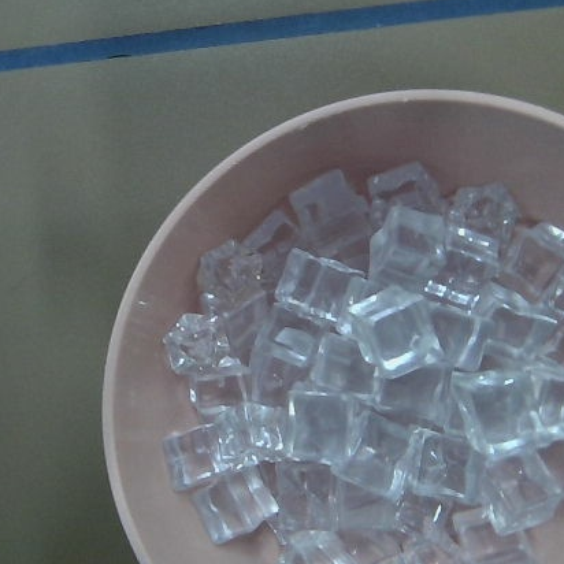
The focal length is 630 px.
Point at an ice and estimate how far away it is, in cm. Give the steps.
Pixel: (234, 503)
Opposite edges: (203, 520), (267, 488)
Span in the image = sqrt((267 - 203)^2 + (520 - 488)^2) = 72 px
Real span: about 2.7 cm
Depth = focal length * real span / span in the image = 630 * 2.7 / 72 = 23.6 cm
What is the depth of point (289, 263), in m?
0.243
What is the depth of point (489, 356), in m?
0.234
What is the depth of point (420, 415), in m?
0.234
